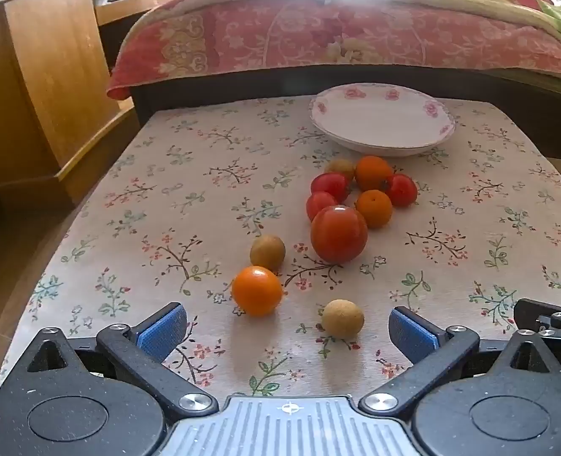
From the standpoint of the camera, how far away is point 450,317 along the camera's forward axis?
0.192 metres

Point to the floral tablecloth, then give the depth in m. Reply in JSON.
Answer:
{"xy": [190, 212], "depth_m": 0.292}

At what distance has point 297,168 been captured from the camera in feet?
1.081

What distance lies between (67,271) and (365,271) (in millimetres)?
264

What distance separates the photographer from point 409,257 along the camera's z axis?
233 mm

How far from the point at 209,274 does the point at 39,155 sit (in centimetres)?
74.0

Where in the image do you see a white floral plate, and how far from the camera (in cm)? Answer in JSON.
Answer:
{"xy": [384, 117], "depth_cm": 38.2}

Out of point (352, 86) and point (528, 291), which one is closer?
point (528, 291)

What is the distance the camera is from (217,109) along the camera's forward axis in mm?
460

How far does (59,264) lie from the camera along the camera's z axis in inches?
9.90

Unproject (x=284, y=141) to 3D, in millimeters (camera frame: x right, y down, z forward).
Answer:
(4, -104, 372)

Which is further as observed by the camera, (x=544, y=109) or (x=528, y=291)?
(x=544, y=109)

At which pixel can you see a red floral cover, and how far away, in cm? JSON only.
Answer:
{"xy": [333, 35], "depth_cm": 40.4}

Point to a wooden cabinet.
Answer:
(38, 77)

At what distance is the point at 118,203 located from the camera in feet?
1.024

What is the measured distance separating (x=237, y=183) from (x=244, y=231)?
0.071 meters

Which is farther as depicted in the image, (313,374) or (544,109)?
(544,109)

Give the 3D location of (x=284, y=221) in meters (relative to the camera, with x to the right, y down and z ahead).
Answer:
(0.003, -0.005, 0.274)

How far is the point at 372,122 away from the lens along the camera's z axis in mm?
376

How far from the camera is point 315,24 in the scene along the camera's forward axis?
0.398 m

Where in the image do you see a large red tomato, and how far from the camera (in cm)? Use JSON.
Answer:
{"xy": [338, 233], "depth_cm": 21.7}

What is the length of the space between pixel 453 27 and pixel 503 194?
0.296 meters
